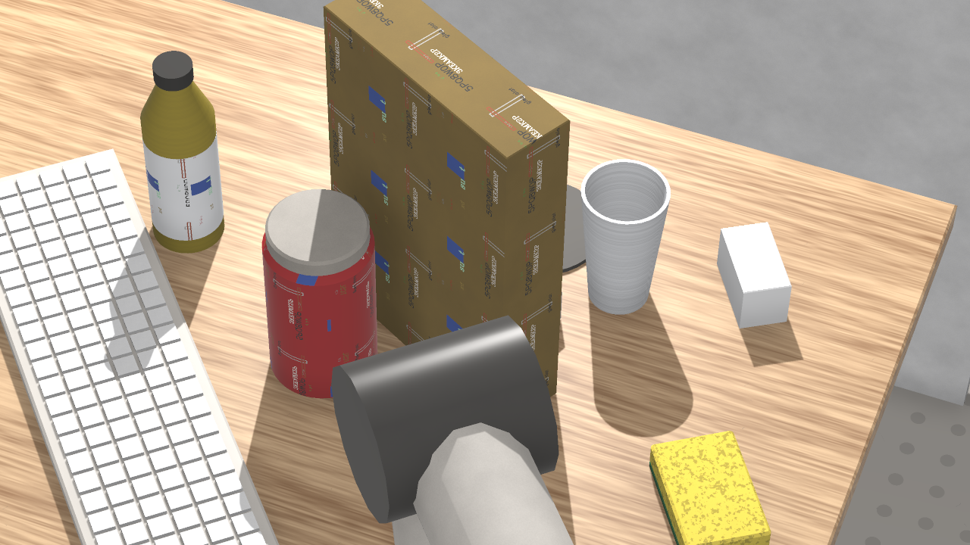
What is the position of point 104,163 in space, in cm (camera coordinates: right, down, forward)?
(-30.4, -8.8, 217.5)

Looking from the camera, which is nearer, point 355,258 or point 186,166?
point 355,258

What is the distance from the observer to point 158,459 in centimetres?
197.7

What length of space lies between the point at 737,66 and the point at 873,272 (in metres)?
0.574

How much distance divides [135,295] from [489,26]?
771 mm

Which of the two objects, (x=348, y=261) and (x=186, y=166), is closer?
(x=348, y=261)

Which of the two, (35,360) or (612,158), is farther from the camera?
(612,158)

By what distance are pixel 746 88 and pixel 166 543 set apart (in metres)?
0.970

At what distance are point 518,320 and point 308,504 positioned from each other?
0.673 ft

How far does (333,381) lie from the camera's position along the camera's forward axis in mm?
1590

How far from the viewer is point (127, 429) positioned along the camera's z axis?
6.545ft

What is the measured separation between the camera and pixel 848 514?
2.797 metres

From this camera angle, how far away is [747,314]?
81.81 inches

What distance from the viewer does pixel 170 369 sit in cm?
203.3

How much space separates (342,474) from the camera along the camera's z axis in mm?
1991

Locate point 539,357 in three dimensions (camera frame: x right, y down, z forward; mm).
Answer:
(40, 62, 1994)

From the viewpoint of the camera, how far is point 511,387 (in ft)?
5.072
